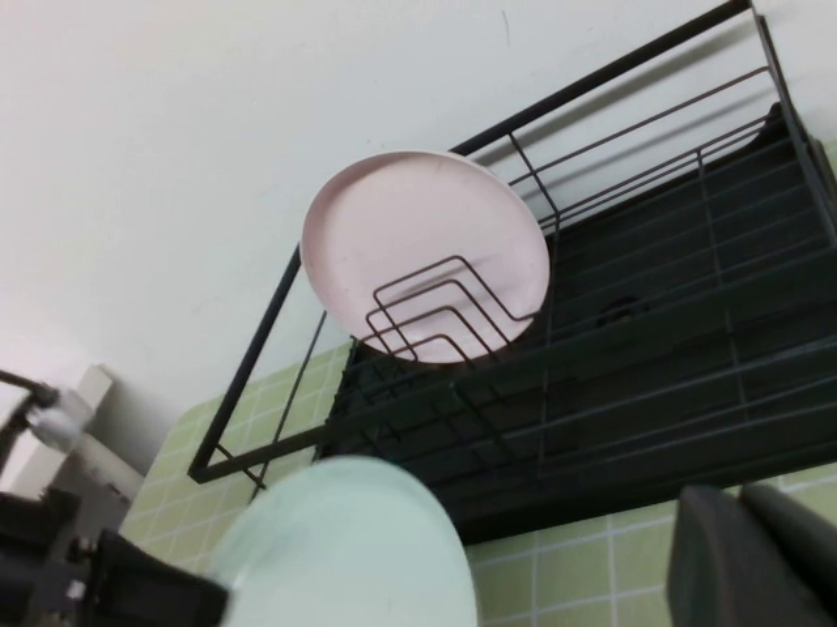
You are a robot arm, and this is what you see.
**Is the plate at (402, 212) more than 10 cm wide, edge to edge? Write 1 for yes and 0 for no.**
1

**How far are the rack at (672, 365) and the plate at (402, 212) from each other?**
22.0 cm.

